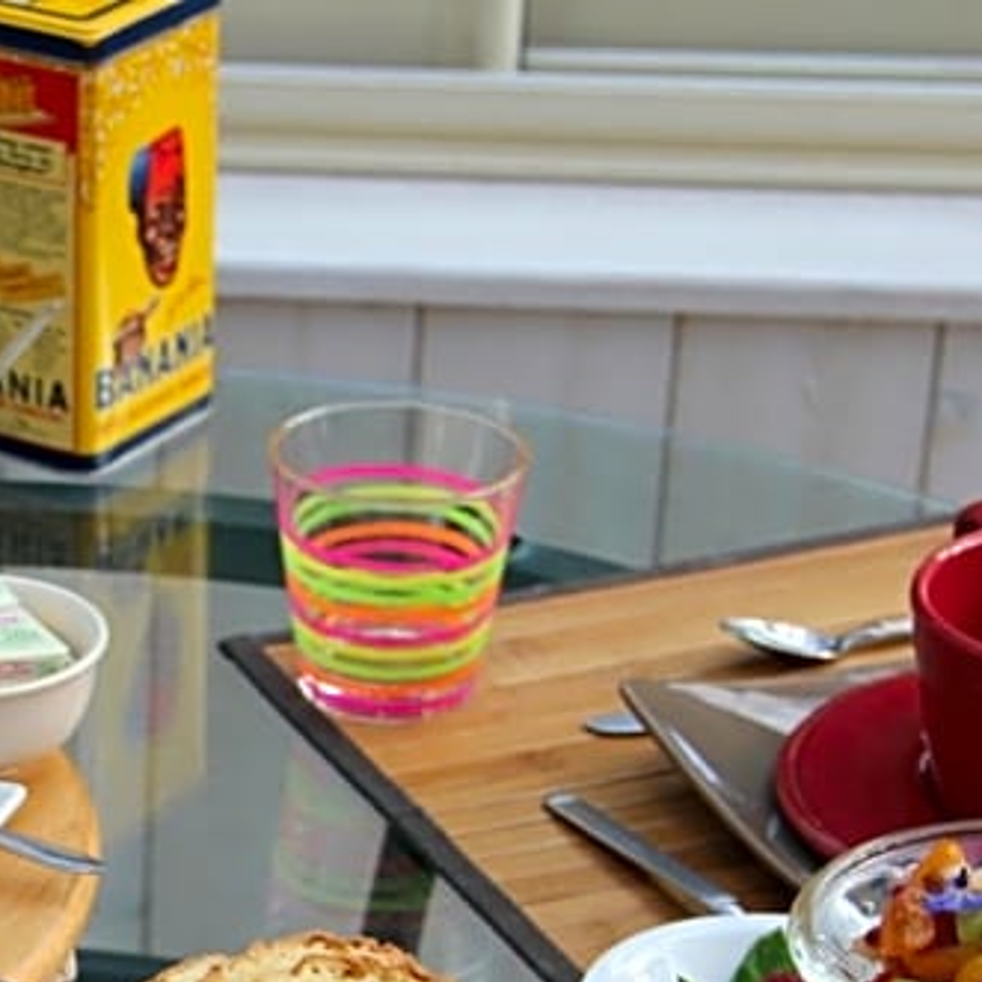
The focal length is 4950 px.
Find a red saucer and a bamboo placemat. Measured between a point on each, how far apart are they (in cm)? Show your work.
Red saucer: pixel (891, 772), depth ≈ 155.3 cm
Bamboo placemat: pixel (547, 740), depth ≈ 162.5 cm
Offset across the image ≈ 10.2 cm
Depth offset = 162.5 - 155.3 = 7.2 cm
Total distance = sqrt(offset across the image^2 + depth offset^2) = sqrt(10.2^2 + 7.2^2) = 12.5 cm
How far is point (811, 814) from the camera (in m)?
1.527
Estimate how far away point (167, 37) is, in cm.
176.5
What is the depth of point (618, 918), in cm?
150.7
